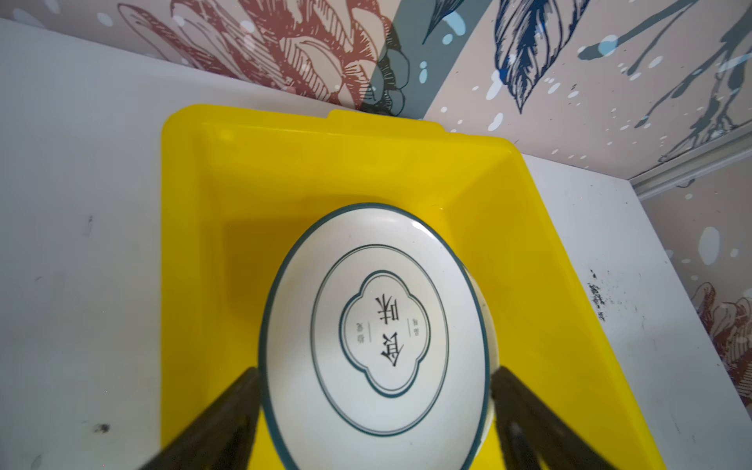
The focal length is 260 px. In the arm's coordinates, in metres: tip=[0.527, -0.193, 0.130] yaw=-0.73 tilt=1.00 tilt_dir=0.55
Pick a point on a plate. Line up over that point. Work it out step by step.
Plate: at (310, 366)
Where the gripper would land: (320, 379)
Gap right in the image ≈ -0.006 m
Gap up in the image ≈ 0.007 m
Image right, in the arm's axes = (cos(yaw), sin(yaw)) = (cos(-0.73), sin(-0.73)) = (0.745, -0.667)
Image up, in the arm's axes = (-sin(yaw), cos(yaw)) = (0.667, 0.745)
Move = gap right * image right + gap up * image up = -0.006 * (0.745, -0.667) + 0.007 * (0.667, 0.745) = (0.000, 0.009) m
New position = tip + move = (0.527, -0.193) + (0.000, 0.009) = (0.527, -0.184) m
Length of the move = sqrt(0.000^2 + 0.009^2) = 0.009 m
Lined up before moving (within 0.02 m)? 0.009 < 0.02, so yes
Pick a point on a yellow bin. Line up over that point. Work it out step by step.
Yellow bin: at (191, 284)
Where the gripper would land: (320, 379)
Gap right in the image ≈ -0.065 m
Gap up in the image ≈ 0.031 m
Image right, in the arm's axes = (cos(yaw), sin(yaw)) = (cos(-0.73), sin(-0.73)) = (0.745, -0.667)
Image up, in the arm's axes = (-sin(yaw), cos(yaw)) = (0.667, 0.745)
Move = gap right * image right + gap up * image up = -0.065 * (0.745, -0.667) + 0.031 * (0.667, 0.745) = (-0.028, 0.066) m
New position = tip + move = (0.527, -0.193) + (-0.028, 0.066) = (0.499, -0.127) m
Length of the move = sqrt((-0.028)^2 + 0.066^2) = 0.072 m
Lined up before moving (within 0.02 m)? 0.072 >= 0.02, so no
